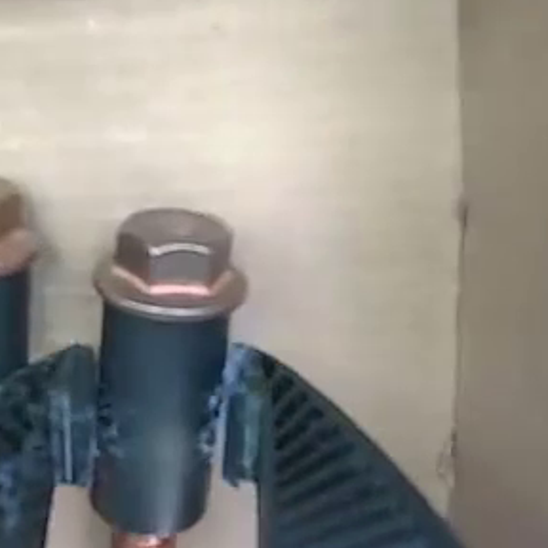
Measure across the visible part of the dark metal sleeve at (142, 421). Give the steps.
True span ≈ 1.6 cm
Edge pixels: (97, 417), (216, 429)
Apparent span = √((216 − 97)² + (429 − 417)²) = 120 px
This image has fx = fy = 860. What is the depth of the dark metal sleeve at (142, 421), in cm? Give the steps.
Distance = focal length × true span / apparent span = 860 × 1.6 / 120 = 11.5 cm
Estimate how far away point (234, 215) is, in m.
0.128
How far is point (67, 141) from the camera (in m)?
0.125
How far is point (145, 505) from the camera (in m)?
0.117
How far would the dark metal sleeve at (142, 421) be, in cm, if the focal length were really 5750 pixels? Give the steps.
Distance = focal length × true span / apparent span = 5750 × 1.6 / 120 = 76.7 cm
